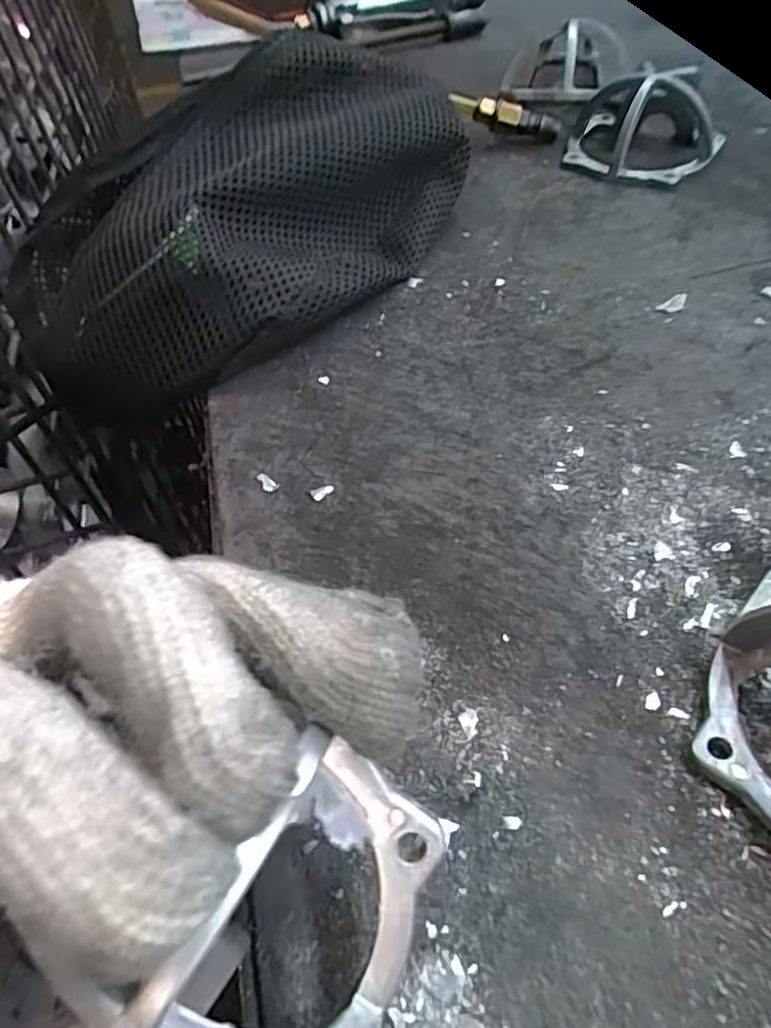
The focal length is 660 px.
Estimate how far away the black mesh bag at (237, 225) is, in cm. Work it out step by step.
Endpoints: (23, 343), (445, 93)
Real size ≈ 23.1 cm
Apparent size = √((445 − 23)² + (343 − 93)²) = 490 px
Depth = focal length × real size / apparent size = 660 × 23.1 / 490 = 31.1 cm
